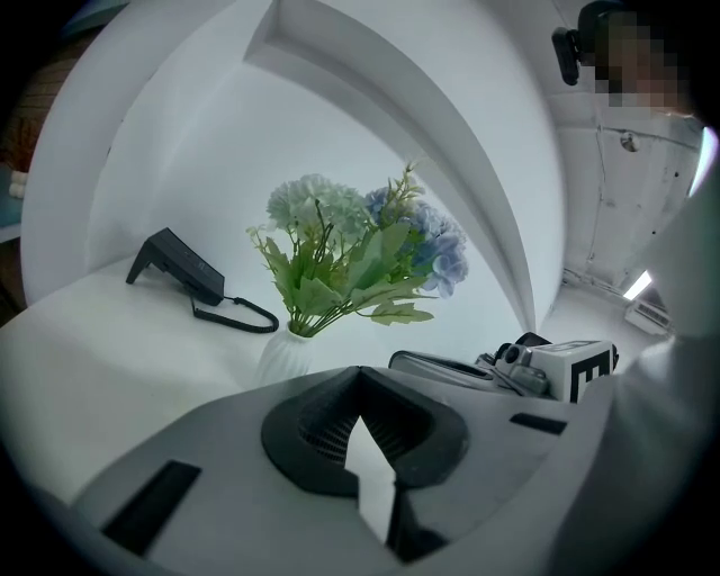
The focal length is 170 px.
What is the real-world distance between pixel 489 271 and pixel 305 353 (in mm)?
1135

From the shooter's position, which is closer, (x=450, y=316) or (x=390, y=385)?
(x=390, y=385)

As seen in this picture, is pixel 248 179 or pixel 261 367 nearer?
pixel 261 367

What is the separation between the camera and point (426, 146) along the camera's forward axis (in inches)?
18.46

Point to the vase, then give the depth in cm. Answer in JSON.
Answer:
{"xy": [281, 358], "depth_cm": 16.2}

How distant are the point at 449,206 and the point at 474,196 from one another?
0.591ft

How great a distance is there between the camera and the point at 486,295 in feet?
3.194

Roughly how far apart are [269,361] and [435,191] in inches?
27.00

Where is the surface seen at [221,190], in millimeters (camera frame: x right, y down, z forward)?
(-326, -223, 305)

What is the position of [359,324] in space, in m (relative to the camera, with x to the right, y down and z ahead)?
(0.001, 0.143, 0.601)

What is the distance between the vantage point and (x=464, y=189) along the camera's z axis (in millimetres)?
595

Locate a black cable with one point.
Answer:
[275,322]

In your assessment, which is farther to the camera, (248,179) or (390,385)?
(248,179)

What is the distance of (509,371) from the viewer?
0.371 feet

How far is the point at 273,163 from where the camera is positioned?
0.334 metres

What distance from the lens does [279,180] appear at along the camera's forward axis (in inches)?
13.96

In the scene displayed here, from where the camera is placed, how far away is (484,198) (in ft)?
1.936

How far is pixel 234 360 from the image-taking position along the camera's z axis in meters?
0.220

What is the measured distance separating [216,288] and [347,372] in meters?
0.362
